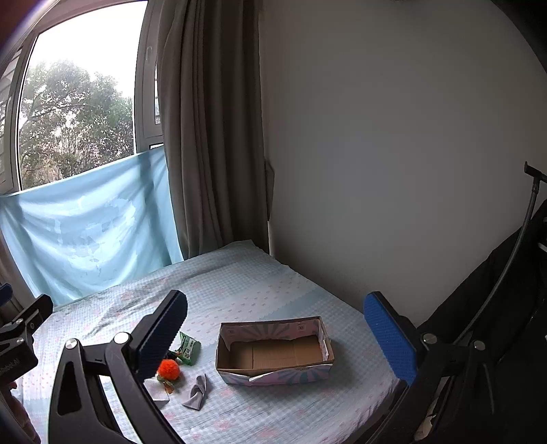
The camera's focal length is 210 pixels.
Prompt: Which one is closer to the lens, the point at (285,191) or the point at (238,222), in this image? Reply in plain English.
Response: Going with the point at (285,191).

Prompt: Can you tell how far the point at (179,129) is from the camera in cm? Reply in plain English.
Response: Roughly 82.0 centimeters from the viewpoint.

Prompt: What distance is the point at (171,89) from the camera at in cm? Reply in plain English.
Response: I'd say 70.9 centimeters.

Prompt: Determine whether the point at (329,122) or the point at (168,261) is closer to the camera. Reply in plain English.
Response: Looks like the point at (329,122).

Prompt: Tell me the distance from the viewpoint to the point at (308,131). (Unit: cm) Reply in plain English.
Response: 82.8 centimeters or so.

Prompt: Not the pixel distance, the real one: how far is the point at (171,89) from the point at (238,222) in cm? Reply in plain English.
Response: Straight line: 84.9 centimeters.

